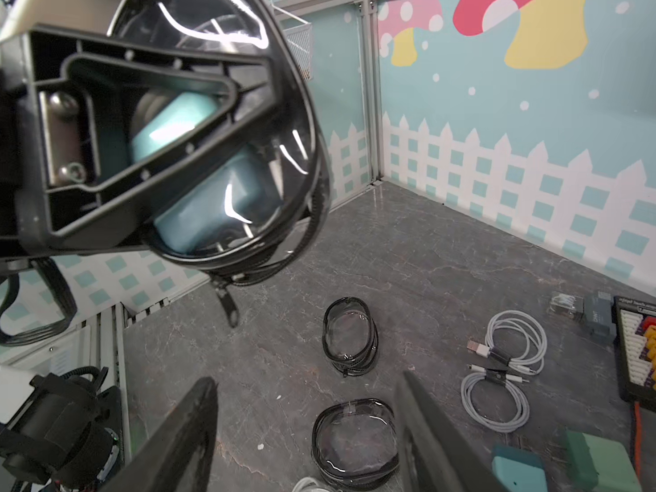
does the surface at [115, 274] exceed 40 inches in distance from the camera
no
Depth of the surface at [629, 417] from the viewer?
14.6 inches
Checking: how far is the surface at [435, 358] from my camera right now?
17.6 inches
